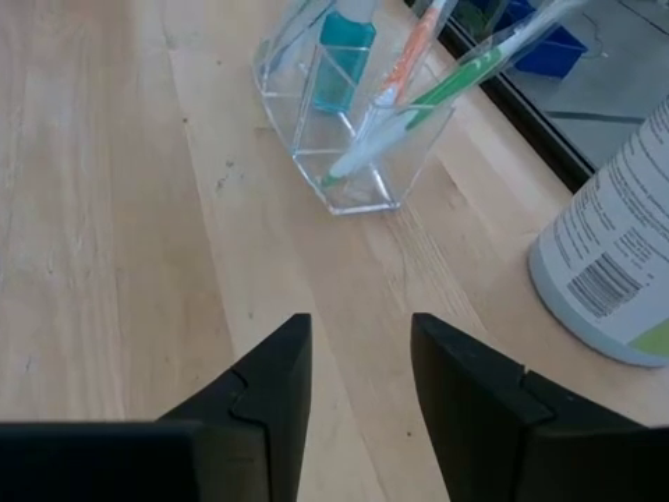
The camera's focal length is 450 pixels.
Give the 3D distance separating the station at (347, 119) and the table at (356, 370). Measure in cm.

~21.1 centimetres

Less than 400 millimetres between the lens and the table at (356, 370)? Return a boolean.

True

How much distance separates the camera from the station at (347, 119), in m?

0.352 metres or so.

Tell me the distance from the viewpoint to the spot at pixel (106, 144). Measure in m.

Maybe 0.264 metres.

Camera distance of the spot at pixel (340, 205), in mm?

About 285 millimetres.

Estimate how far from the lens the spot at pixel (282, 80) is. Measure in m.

0.366 metres, roughly.

